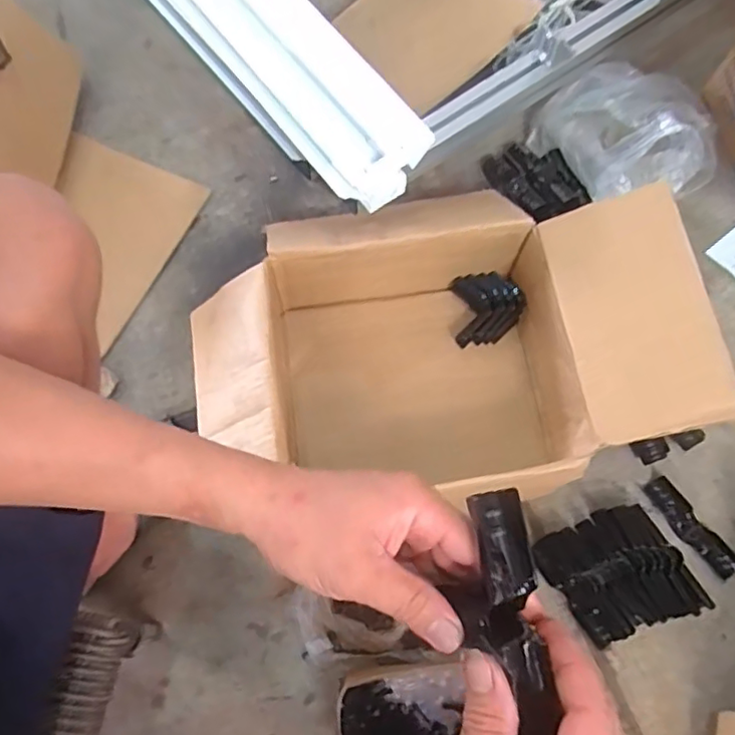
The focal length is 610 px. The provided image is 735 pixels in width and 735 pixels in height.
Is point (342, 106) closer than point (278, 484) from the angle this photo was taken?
No

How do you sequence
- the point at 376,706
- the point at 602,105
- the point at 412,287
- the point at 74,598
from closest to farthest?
1. the point at 74,598
2. the point at 376,706
3. the point at 412,287
4. the point at 602,105

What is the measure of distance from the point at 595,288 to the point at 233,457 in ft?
1.648

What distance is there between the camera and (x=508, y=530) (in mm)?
315

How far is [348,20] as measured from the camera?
0.993 m

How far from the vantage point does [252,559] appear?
0.691 m

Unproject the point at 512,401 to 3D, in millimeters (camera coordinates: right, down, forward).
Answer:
(186, 45, 798)

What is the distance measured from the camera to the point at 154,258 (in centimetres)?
85.1

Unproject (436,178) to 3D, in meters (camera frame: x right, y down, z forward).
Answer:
(0.096, -0.270, 0.911)

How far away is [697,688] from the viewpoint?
0.663 metres

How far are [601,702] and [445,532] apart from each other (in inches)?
4.01

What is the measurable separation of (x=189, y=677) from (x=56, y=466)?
0.462 metres

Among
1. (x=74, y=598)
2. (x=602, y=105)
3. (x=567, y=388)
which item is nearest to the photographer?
(x=74, y=598)

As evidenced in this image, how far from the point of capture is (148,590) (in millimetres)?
682

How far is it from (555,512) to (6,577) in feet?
1.899

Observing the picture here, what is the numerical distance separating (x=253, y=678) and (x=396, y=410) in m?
0.356

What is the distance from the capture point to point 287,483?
30.6 centimetres

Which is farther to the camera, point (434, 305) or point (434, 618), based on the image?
point (434, 305)

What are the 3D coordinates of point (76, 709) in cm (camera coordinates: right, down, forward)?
(-23.7, 27.9, 45.6)

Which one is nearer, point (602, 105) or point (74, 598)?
point (74, 598)

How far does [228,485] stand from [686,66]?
3.619 ft

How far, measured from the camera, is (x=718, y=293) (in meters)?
0.862

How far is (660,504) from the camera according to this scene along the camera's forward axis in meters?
0.734
